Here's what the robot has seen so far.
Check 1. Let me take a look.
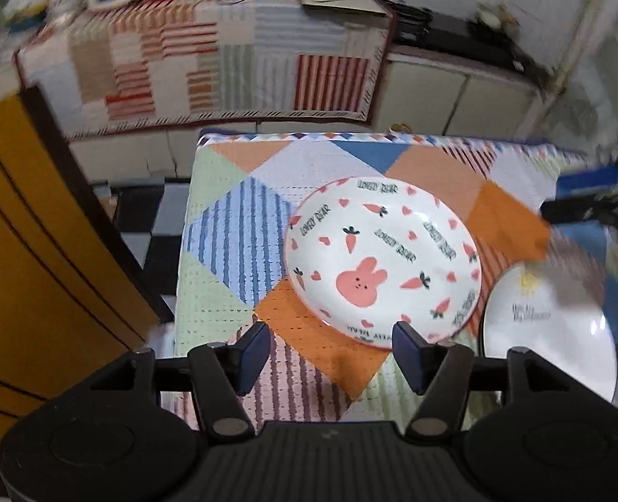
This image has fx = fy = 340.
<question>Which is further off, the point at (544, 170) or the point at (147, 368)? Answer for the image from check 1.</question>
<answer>the point at (544, 170)</answer>
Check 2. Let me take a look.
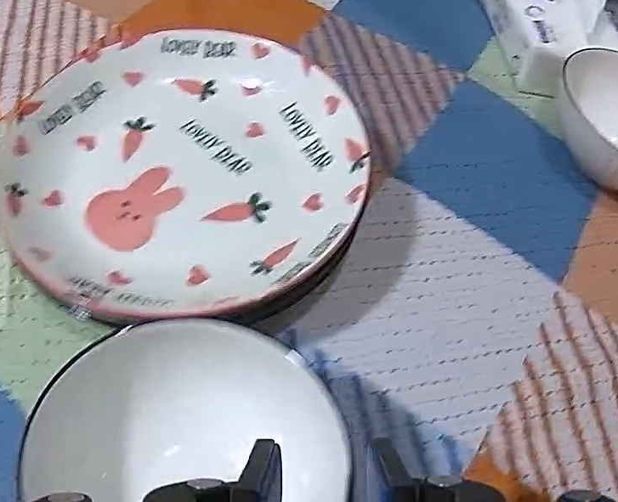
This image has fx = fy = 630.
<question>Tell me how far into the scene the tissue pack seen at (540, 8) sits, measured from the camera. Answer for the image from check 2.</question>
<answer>43.8 centimetres</answer>
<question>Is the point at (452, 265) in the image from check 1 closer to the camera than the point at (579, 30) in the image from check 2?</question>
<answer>yes</answer>
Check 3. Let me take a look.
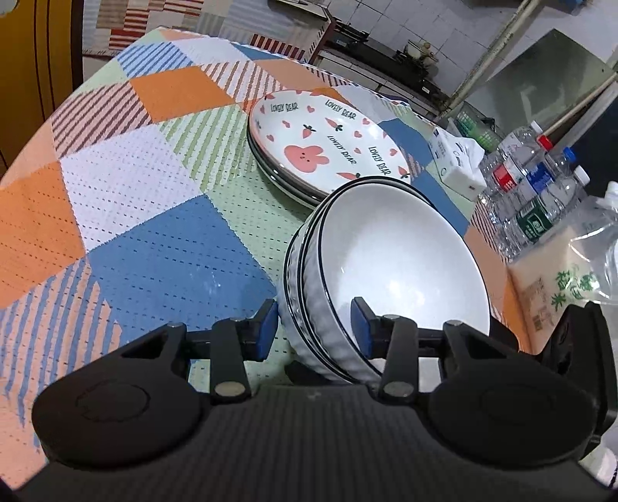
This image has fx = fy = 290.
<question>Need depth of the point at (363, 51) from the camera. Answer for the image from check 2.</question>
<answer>46.2 centimetres</answer>
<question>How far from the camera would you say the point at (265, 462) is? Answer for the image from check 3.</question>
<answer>3.9 centimetres</answer>
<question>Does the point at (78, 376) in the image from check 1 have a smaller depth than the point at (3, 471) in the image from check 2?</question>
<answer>no</answer>
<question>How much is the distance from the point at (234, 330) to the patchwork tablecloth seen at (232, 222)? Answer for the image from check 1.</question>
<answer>12.3 centimetres</answer>
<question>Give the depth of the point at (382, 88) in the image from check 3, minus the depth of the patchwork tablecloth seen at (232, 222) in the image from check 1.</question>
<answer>92.0 centimetres</answer>
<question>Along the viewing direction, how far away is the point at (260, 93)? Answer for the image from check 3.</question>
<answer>40.0 centimetres</answer>
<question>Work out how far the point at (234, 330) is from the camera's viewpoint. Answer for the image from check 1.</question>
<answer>29.4 centimetres</answer>
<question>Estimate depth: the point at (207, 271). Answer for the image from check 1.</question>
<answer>32.6 centimetres</answer>
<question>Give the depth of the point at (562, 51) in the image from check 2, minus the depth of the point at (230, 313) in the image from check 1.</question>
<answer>12.0 centimetres</answer>
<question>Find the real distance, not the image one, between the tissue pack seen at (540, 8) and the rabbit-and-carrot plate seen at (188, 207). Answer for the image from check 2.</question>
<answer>30.9 centimetres</answer>
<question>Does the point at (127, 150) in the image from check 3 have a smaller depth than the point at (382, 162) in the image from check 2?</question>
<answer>yes</answer>
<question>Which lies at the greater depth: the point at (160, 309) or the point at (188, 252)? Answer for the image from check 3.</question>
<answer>the point at (188, 252)</answer>
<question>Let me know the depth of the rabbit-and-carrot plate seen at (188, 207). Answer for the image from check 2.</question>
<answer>33.1 centimetres</answer>
